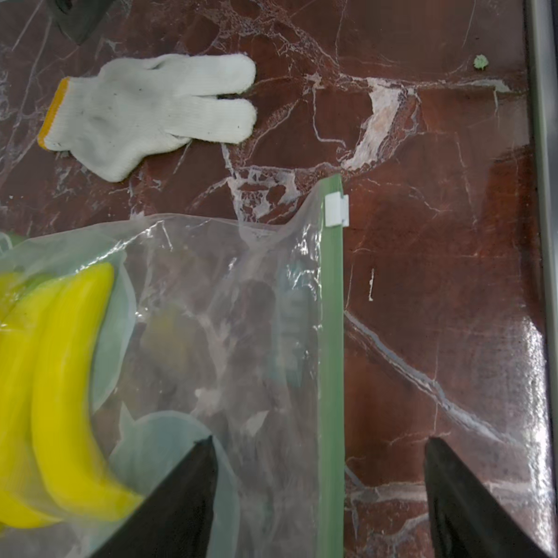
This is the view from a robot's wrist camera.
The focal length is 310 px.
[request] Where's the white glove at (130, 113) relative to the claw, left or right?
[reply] left
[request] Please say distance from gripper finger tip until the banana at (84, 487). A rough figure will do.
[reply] 7 inches, roughly.
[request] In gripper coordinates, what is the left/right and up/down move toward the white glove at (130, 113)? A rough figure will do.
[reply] You'd move 6 inches to the left and 3 inches up.
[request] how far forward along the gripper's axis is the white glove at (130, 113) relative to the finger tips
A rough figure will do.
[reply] 8 inches.
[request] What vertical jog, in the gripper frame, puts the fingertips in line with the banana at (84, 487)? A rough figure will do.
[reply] The TCP, moving up or down in the end effector's frame to center on the banana at (84, 487), needs to go 4 inches down.
